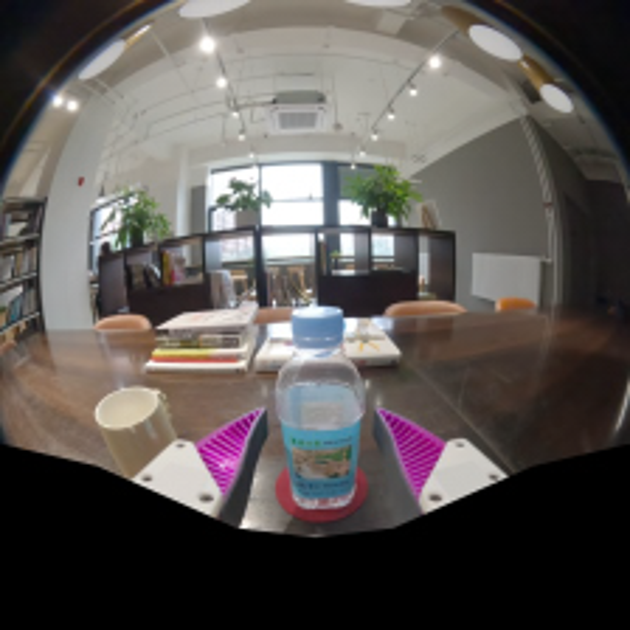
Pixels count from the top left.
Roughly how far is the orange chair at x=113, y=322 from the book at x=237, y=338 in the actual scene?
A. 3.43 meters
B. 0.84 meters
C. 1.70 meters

B. 0.84 meters

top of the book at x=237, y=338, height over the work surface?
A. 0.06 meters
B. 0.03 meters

A. 0.06 meters

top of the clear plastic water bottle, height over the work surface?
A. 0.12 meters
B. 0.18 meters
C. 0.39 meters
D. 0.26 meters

B. 0.18 meters

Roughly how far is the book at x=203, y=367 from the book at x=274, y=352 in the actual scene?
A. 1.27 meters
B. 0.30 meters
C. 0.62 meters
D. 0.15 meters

D. 0.15 meters

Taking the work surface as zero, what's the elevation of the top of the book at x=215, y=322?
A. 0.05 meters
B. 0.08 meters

B. 0.08 meters

